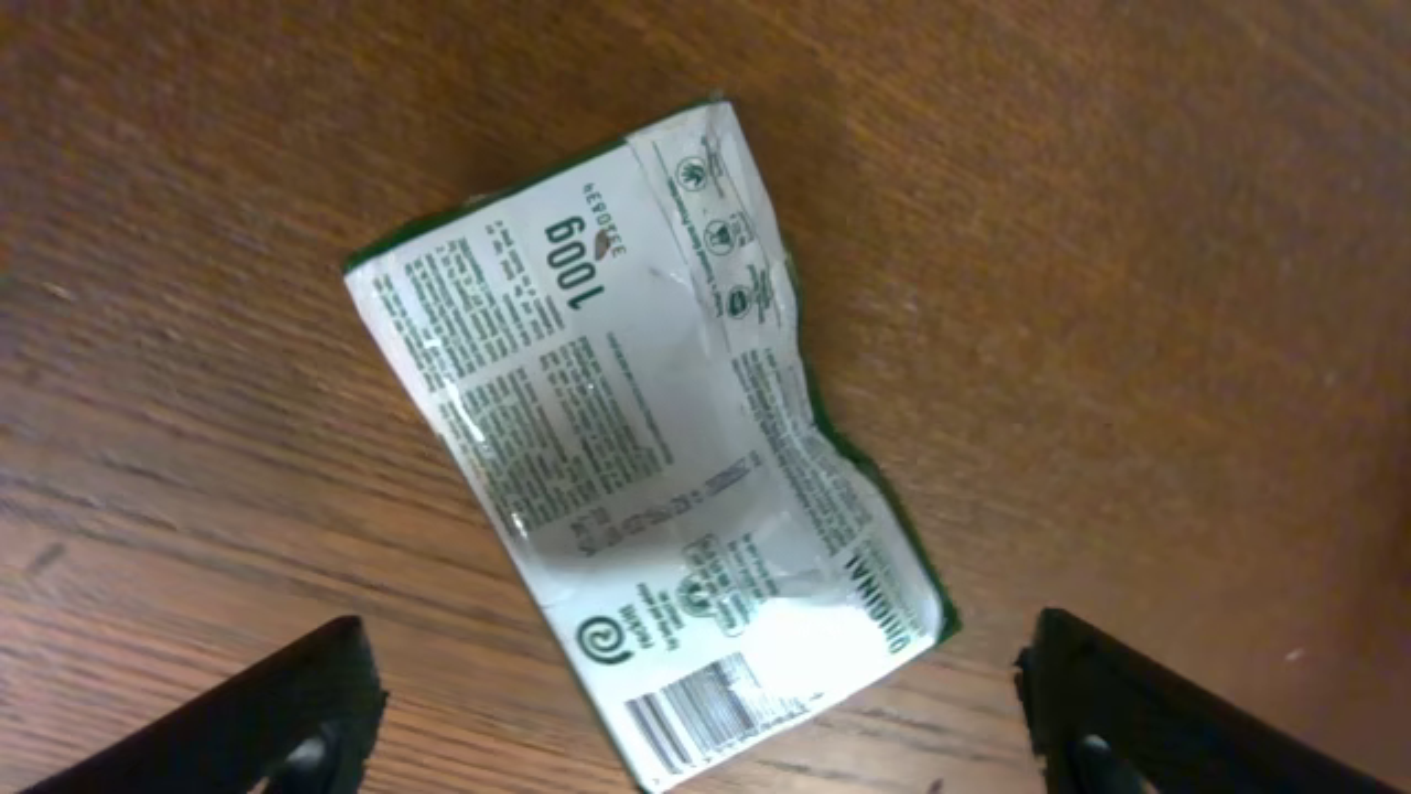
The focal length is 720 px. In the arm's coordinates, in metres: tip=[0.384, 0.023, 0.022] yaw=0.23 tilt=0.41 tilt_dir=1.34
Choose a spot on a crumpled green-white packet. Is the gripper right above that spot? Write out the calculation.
Crumpled green-white packet: at (640, 442)
Where the gripper would land: (698, 644)
Offset right in the picture ~ -0.008 m
Offset up in the picture ~ 0.029 m
Picture right, in the arm's axes = (cos(yaw), sin(yaw)) = (cos(0.23), sin(0.23)) = (0.974, 0.228)
Picture up, in the arm's axes = (-sin(yaw), cos(yaw)) = (-0.228, 0.974)
Move = offset right * picture right + offset up * picture up = -0.008 * (0.974, 0.228) + 0.029 * (-0.228, 0.974) = (-0.014, 0.026) m
Target = tip + move = (0.384, 0.023) + (-0.014, 0.026) = (0.370, 0.049) m
Distance to move = sqrt((-0.014)**2 + 0.026**2) = 0.030 m
Lined up (within 0.02 m)? 0.030 >= 0.02, so no
